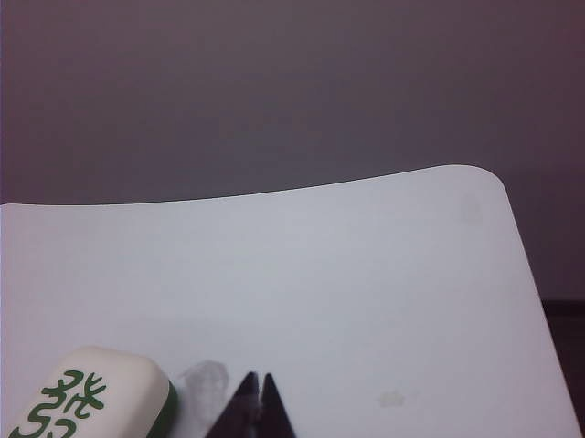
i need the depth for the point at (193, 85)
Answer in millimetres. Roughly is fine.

780 millimetres

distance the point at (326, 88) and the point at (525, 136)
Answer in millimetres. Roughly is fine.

349 millimetres

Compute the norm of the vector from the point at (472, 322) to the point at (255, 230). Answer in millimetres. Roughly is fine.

234 millimetres

